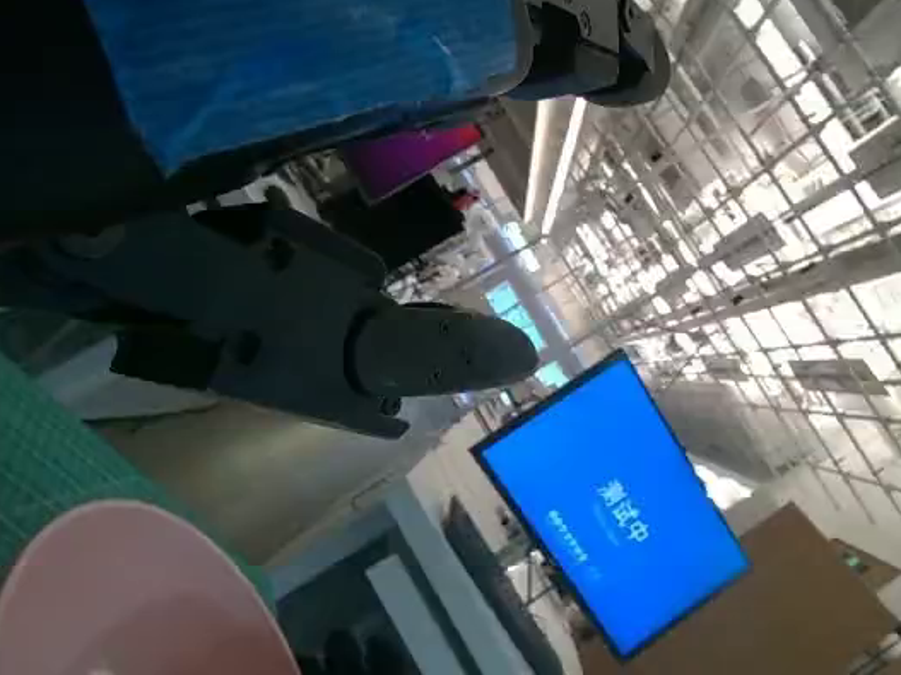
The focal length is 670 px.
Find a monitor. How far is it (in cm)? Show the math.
Location: (594, 470)
Endpoints: (546, 400), (694, 609)
Size in the image = √((694 - 546)² + (609 - 400)²) = 256 px
Physical size ≈ 45.7 cm
Depth = focal length × physical size / size in the image = 670 × 45.7 / 256 = 119.6 cm
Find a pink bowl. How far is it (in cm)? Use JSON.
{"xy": [118, 590], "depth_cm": 32.9}
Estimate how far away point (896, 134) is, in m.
3.347
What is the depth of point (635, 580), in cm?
114.9
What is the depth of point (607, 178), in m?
6.230
